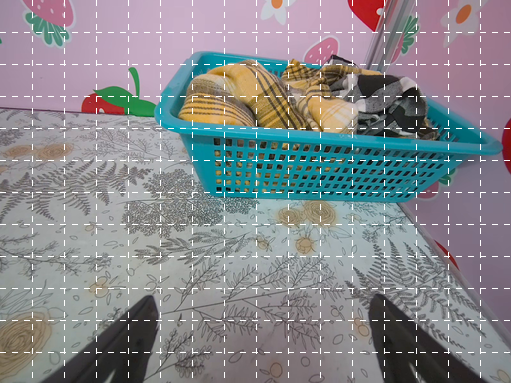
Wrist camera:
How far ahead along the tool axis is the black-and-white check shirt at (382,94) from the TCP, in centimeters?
Close to 20.4 cm.
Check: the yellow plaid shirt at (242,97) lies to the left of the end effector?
Yes
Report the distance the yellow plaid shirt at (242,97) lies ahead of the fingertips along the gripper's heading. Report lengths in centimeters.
Close to 19.2 cm.
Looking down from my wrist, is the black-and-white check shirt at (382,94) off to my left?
No
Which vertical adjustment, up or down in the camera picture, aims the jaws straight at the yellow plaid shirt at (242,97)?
The gripper should go up.
